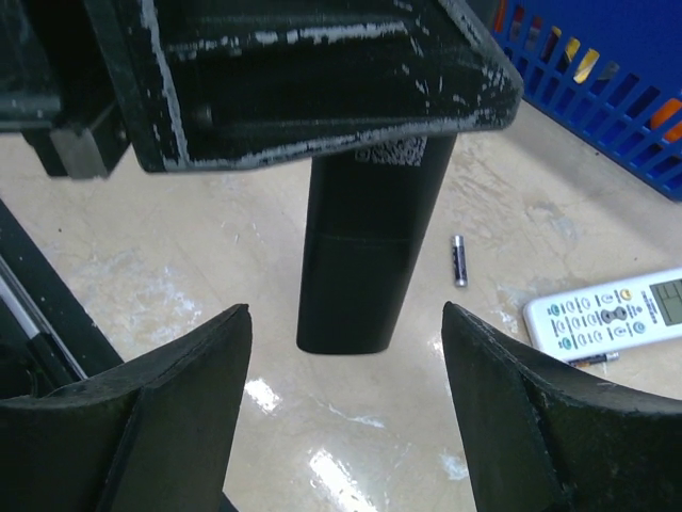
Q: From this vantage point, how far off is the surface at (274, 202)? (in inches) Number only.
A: 15.1
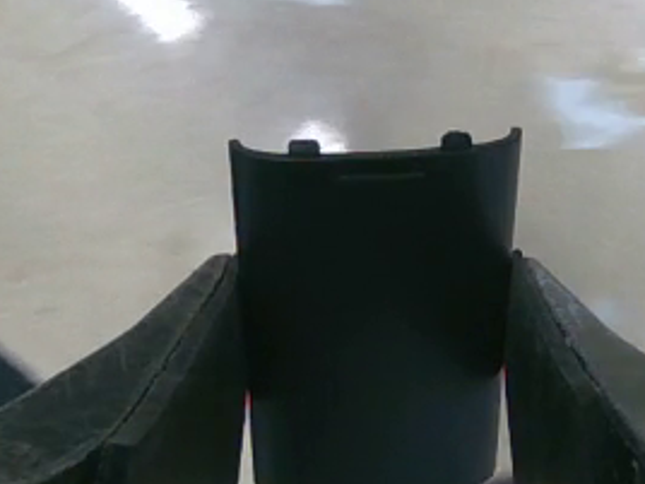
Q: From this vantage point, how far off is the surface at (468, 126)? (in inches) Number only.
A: 8.3
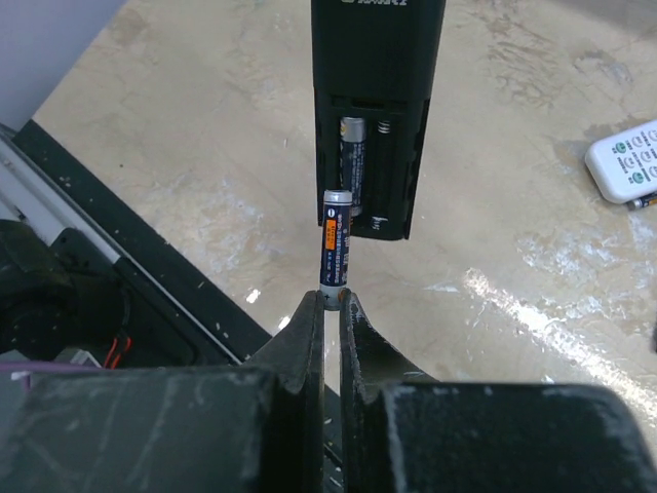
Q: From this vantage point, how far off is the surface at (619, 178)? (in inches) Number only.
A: 11.2
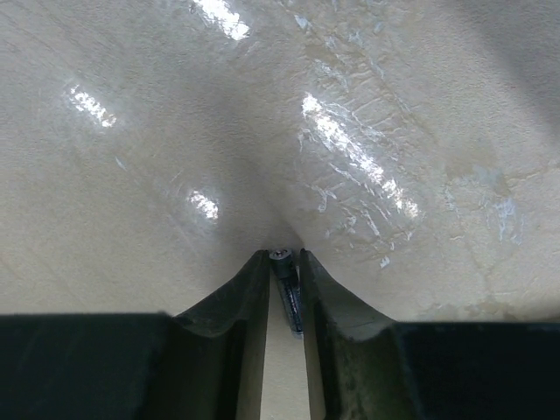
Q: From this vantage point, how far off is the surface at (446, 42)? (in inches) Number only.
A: 5.0
